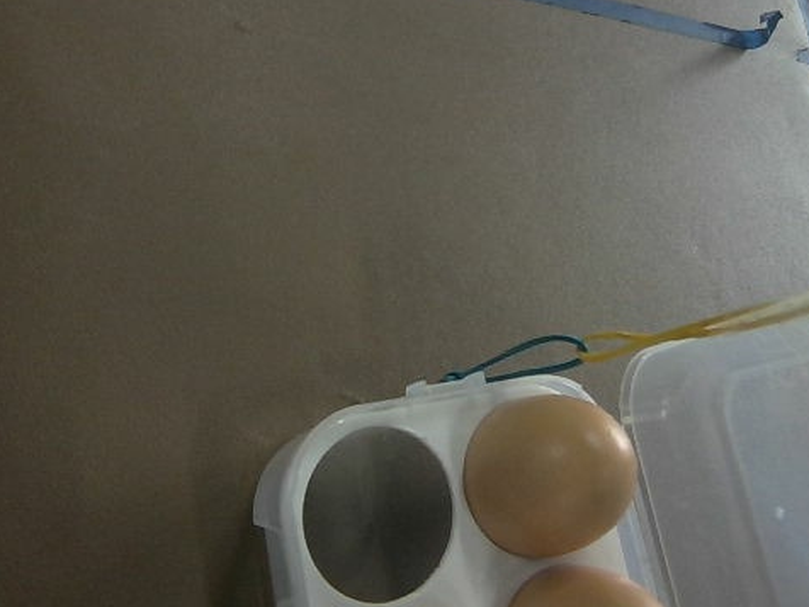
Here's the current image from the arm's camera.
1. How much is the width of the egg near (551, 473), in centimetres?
4.6 centimetres
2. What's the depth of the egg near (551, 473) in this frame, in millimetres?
205 millimetres
